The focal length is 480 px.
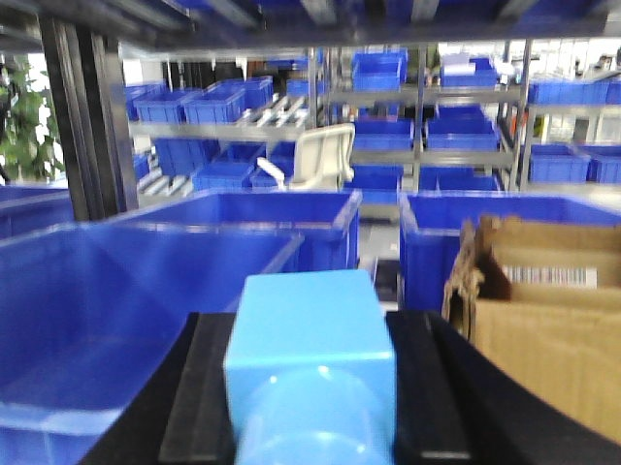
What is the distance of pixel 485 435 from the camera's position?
0.075 m

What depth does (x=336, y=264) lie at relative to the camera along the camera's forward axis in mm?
647

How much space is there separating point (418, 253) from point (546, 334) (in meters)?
0.346

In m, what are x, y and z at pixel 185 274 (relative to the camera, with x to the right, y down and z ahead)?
(-0.165, 0.075, 0.630)

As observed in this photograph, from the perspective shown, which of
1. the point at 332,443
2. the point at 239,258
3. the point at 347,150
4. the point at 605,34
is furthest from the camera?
the point at 347,150

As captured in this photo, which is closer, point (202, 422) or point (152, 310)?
point (202, 422)

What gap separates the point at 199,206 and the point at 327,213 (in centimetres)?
26.7

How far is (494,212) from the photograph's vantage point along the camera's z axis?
97.2 centimetres

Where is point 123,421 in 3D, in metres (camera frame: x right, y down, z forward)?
(-0.030, 0.033, 0.078)

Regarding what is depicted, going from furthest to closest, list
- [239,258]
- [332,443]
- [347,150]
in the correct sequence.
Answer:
[347,150], [239,258], [332,443]

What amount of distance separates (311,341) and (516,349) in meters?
0.242

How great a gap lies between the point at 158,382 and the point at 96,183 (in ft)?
2.919

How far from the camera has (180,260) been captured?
2.057 ft

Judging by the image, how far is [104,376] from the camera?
558 mm

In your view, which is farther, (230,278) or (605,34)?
(605,34)

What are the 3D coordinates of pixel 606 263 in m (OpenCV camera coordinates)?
(0.314, 0.049, 0.513)

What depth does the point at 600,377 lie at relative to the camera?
279 mm

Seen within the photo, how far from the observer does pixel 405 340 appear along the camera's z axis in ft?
0.329

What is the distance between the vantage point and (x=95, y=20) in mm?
814

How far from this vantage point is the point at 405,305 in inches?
29.87

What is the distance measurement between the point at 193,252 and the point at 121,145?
38.8 centimetres

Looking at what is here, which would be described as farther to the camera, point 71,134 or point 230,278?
point 71,134

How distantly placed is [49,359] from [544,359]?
555 millimetres
